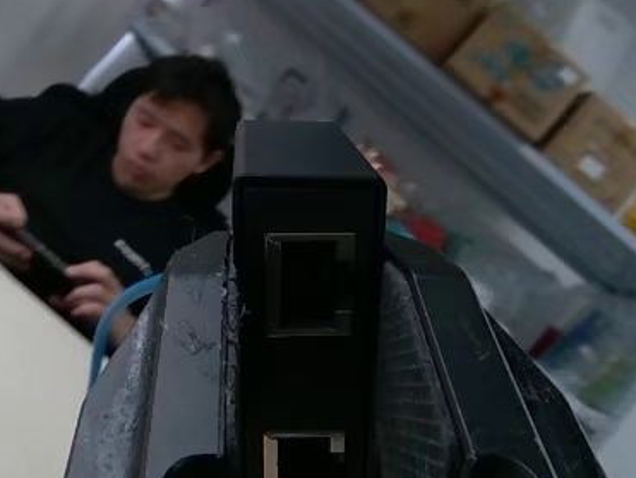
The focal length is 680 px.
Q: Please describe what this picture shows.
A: A gripper holds a black device with square metal-edged ports, while a person in dark clothing holds an object in both hands and cardboard boxes rest on a shelf in the background.
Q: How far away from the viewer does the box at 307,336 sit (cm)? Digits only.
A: 9.3
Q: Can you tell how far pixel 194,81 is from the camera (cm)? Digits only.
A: 108.2
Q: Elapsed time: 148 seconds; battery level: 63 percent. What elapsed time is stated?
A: 148 seconds.
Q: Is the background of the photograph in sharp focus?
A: No, the background is blurred.
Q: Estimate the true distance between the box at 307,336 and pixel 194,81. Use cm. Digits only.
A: 104.5
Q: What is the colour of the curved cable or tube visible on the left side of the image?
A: It is blue.
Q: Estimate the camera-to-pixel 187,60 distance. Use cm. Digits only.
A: 109.6
